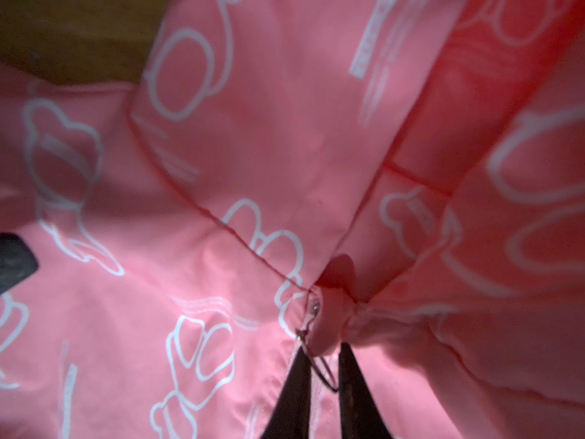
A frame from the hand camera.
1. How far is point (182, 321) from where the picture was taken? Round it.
About 11 cm from the camera.
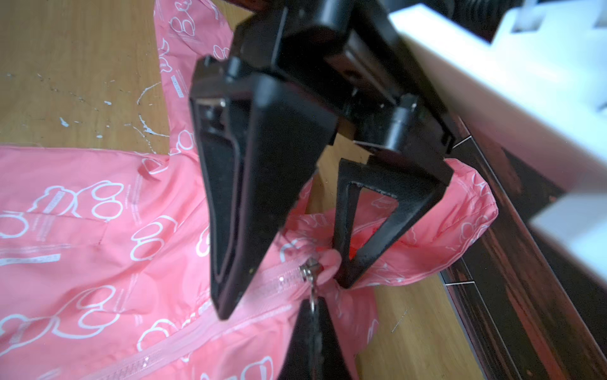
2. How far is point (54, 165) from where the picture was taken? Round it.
About 20 cm from the camera.
